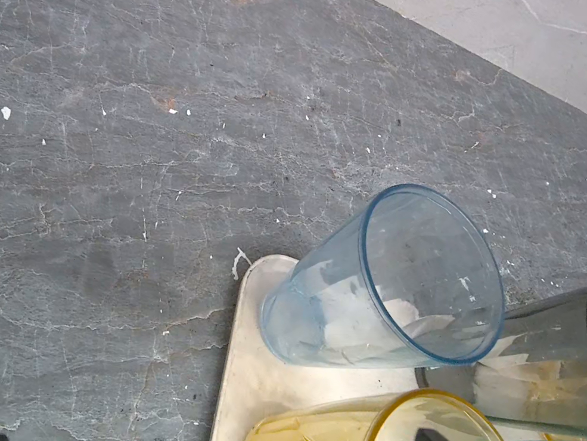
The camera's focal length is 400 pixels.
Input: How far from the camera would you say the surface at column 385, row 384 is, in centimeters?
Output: 33.9
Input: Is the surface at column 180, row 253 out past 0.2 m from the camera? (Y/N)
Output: Y
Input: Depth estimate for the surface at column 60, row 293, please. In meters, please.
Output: 0.241
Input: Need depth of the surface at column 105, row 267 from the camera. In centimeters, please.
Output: 26.2
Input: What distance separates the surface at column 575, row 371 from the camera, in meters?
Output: 0.252
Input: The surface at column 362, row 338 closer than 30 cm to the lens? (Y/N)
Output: Y
